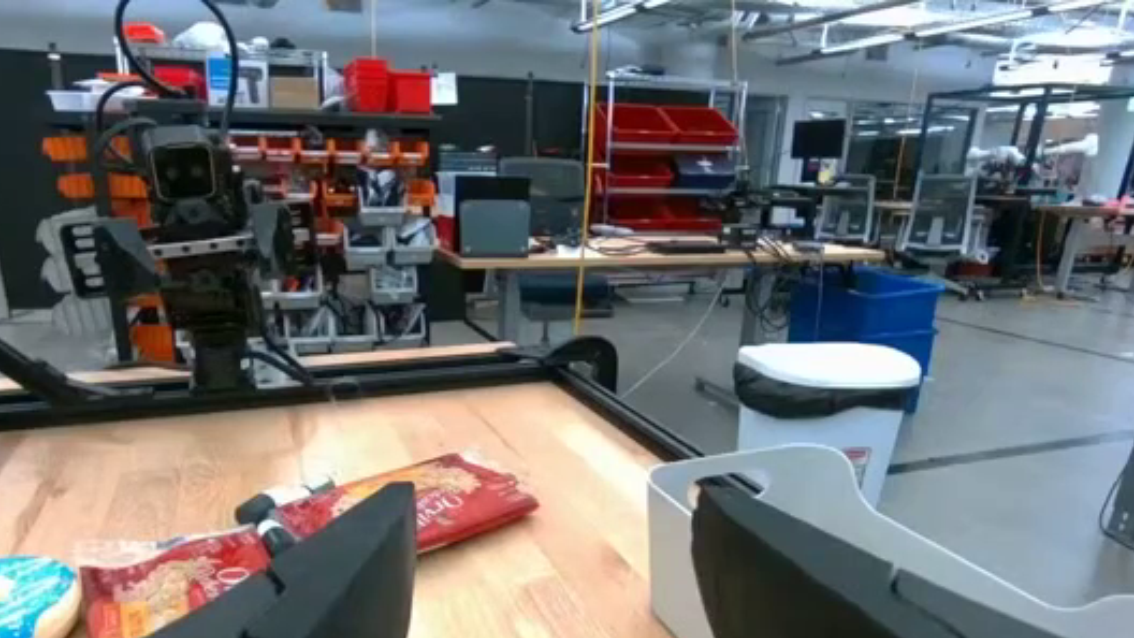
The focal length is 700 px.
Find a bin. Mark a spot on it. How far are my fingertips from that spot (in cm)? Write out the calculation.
Where the fingertips would meet: pixel (553, 513), depth ≈ 10.9 cm
Bin: pixel (821, 394), depth ≈ 162.4 cm
Ahead = object depth - fingertip depth = 162.4 - 10.9 = 151.5 cm
Right of the fingertips ≈ 77.1 cm
Down from the fingertips ≈ -1.7 cm
Distance = √(ahead² + right² + down²) = √(151.5² + 77.1² + (-1.7)²) = 170.0 cm
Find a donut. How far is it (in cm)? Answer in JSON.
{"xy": [1, 604], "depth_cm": 35.0}
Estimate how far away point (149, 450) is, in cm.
60.4
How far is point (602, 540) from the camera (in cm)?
47.3
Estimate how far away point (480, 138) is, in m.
4.203
